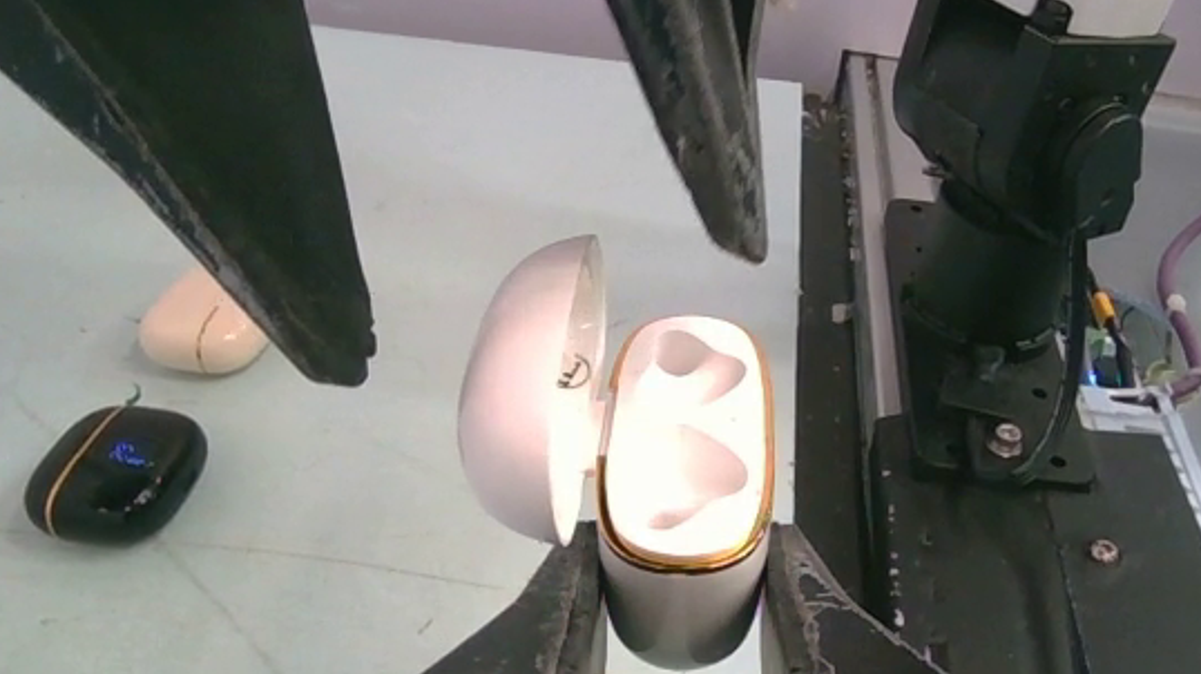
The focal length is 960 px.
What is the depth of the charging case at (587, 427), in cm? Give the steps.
Real size ~ 4.2 cm
Endpoints: (472, 356), (766, 539)
Size in the image = sqrt((766 - 472)**2 + (539 - 356)**2) = 346 px
Depth = focal length * real size / size in the image = 960 * 4.2 / 346 = 11.7 cm
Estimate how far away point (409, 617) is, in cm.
30.0
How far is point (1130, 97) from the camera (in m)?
0.32
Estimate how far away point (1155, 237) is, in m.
0.52
